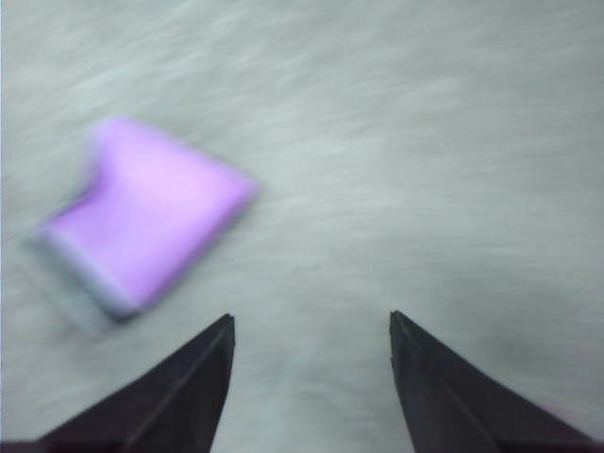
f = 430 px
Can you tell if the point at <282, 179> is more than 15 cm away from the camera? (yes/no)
Yes
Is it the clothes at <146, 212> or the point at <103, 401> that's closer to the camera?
The point at <103, 401>
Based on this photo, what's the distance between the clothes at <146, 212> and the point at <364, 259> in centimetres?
Roughly 16.5 cm
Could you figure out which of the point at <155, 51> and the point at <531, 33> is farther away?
The point at <155, 51>
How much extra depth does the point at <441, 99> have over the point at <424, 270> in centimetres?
Roughly 7.2 cm
